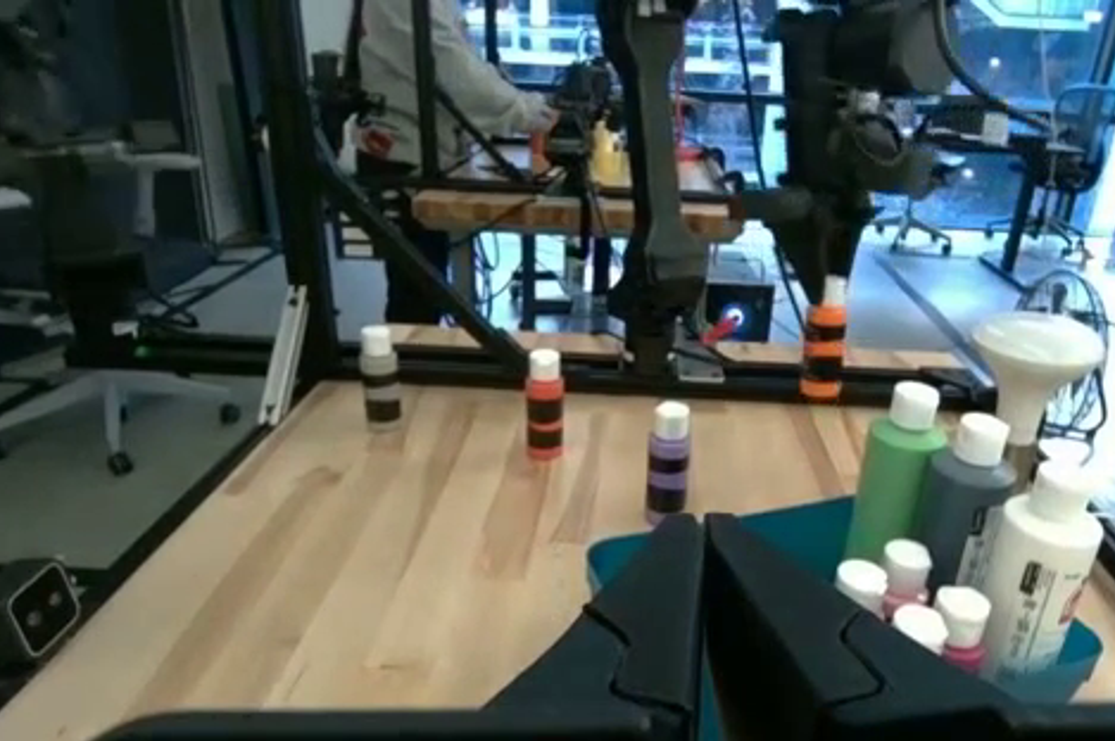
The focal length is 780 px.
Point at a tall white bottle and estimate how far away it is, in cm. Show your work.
Pixel: (1051, 533)
Edges: (1008, 673), (1070, 466)
Size in the image = sqrt((1070 - 1008)^2 + (673 - 466)^2) = 216 px
Physical size: about 11.4 cm
Depth = focal length * physical size / size in the image = 780 * 11.4 / 216 = 41.2 cm
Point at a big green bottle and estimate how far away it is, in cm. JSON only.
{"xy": [909, 438], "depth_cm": 48.0}
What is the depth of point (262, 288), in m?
3.308
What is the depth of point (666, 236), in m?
0.777
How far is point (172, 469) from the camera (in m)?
2.071
